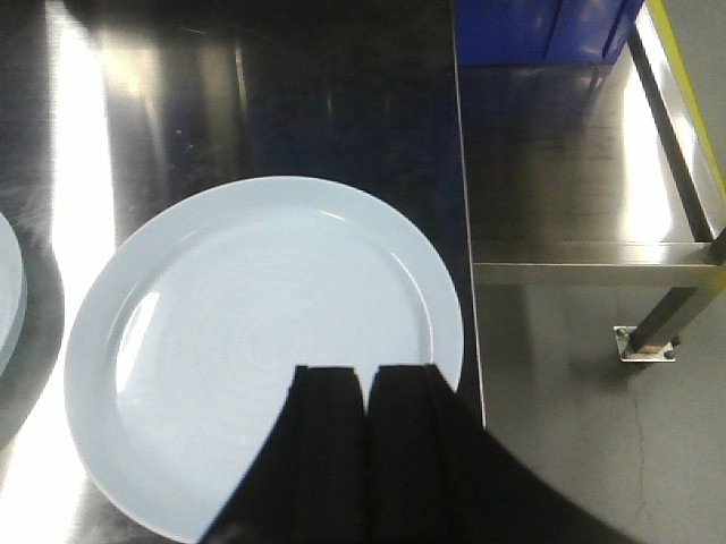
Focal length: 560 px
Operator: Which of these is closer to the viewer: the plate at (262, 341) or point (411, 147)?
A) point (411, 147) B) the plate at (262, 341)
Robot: B
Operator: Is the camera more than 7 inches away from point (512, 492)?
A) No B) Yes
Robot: A
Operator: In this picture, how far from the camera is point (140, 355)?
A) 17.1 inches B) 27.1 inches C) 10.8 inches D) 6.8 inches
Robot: C
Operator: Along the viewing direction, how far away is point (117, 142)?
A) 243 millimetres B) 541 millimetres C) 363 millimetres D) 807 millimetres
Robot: C
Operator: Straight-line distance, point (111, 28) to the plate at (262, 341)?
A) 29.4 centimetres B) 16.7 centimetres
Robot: A
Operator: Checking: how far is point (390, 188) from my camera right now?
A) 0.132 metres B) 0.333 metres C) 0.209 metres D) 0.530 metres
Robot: B
